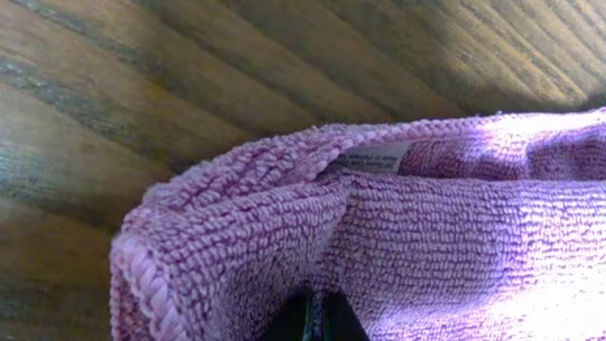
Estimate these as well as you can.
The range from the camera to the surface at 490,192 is 10.1 cm.
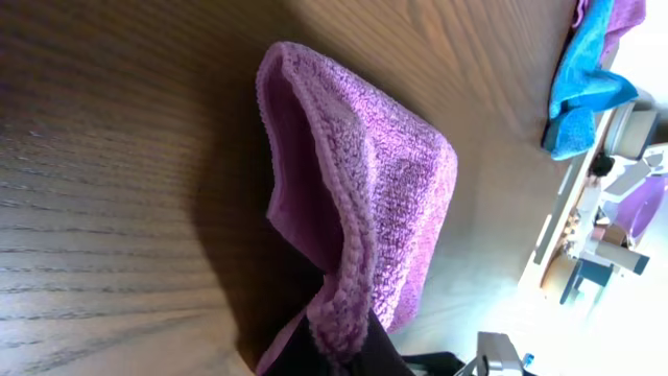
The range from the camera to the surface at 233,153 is 14.6 cm.
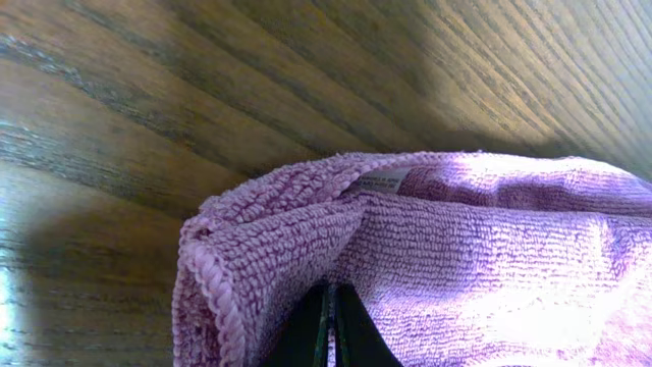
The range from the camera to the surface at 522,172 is 12.3 cm.
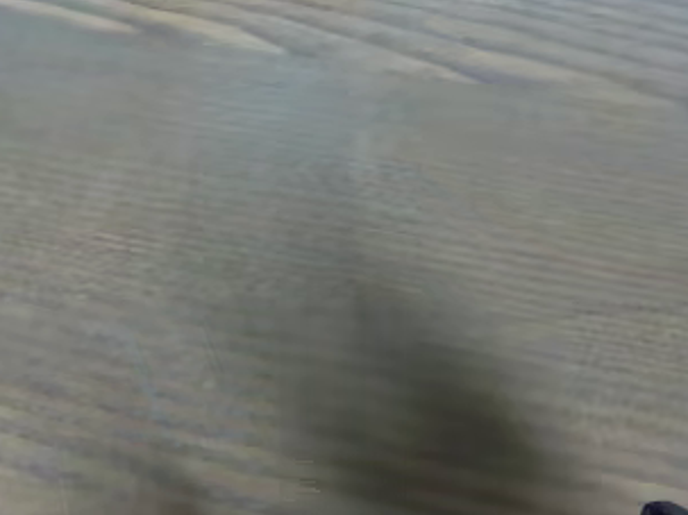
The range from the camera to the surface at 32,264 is 22.2 cm.
